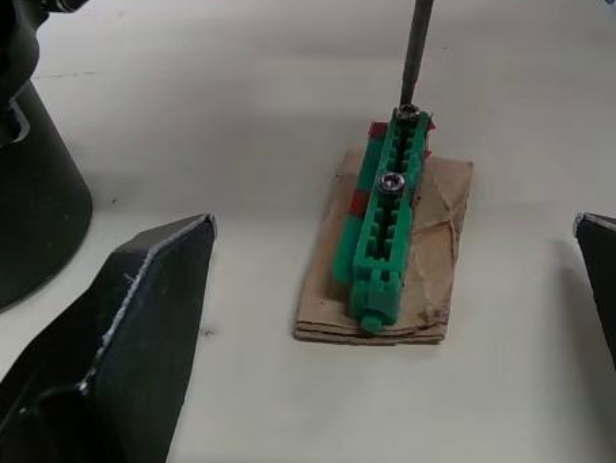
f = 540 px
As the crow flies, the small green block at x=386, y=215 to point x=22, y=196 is 6.5 cm.
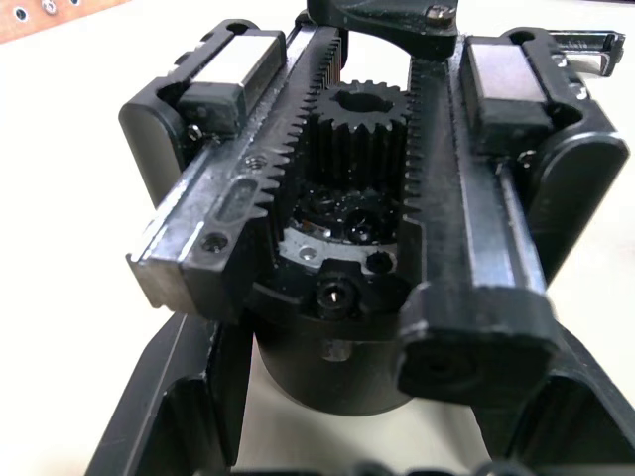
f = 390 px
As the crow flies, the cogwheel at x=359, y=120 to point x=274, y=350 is 4.2 cm.
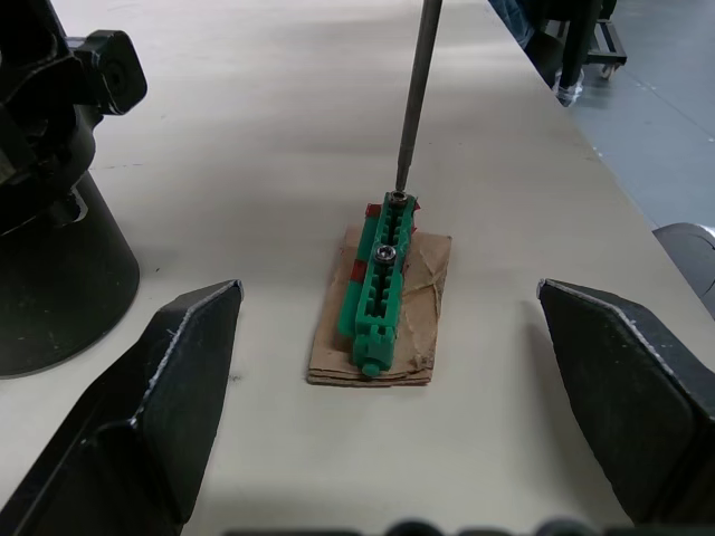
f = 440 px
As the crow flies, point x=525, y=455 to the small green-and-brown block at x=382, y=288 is 4.3 cm.
